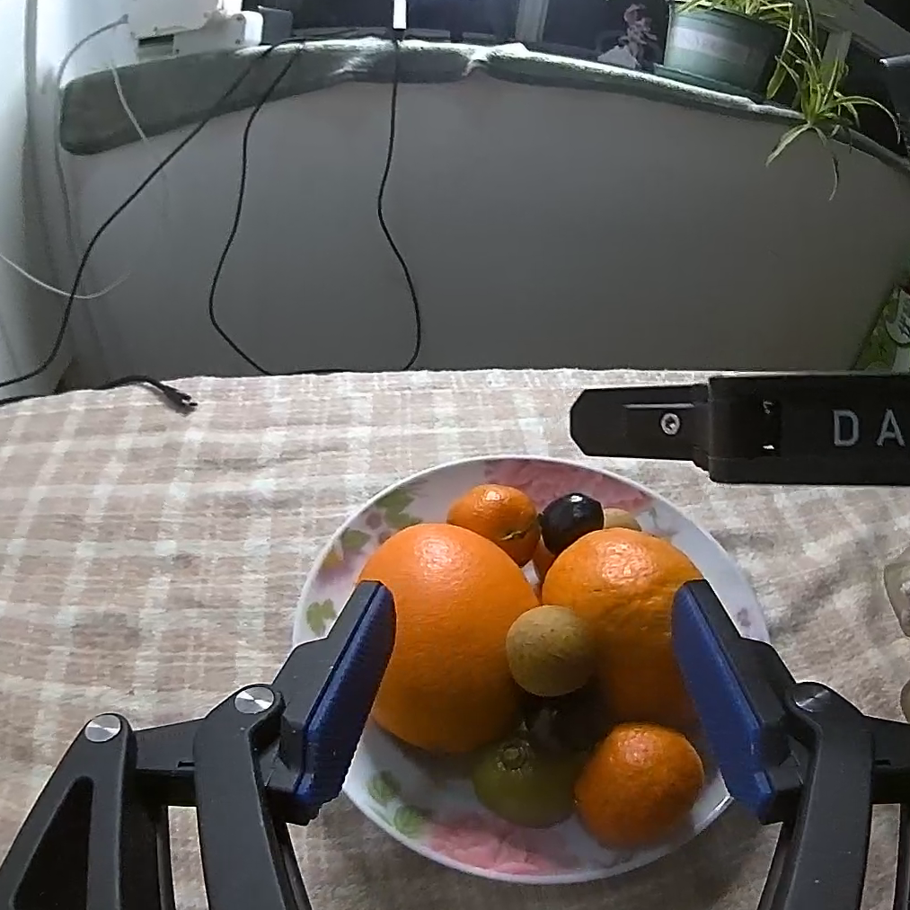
[request] Measuring in pixels up from the bottom edge of the photo, is the small brown fruit near x=546, y=646 at a greater height than the potted plant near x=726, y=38?
1: yes
2: no
[reply] 2
[request] If you nudge a selection box from the potted plant to the small brown fruit near x=546, y=646 on this image using arrow keys, do you press left or right?
1: left
2: right
[reply] 1
[request] If this photo were printed mirror-reversed across a two-page spread, which page would the potted plant be on, right or left?
1: left
2: right
[reply] 1
[request] If the arm drove the camera straight at either of the potted plant or the small brown fruit near x=546, y=646 at the same speed, which would leave more time to stop before impact?
1: the potted plant
2: the small brown fruit
[reply] 1
[request] After rotating the image 180 degrees, would the small brown fruit near x=546, y=646 be shown higher than the potted plant?
1: no
2: yes
[reply] 2
[request] A list sorted from nearest to farthest from the camera puts the small brown fruit near x=546, y=646 before the potted plant. Is that order correct or wrong?
1: wrong
2: correct
[reply] 2
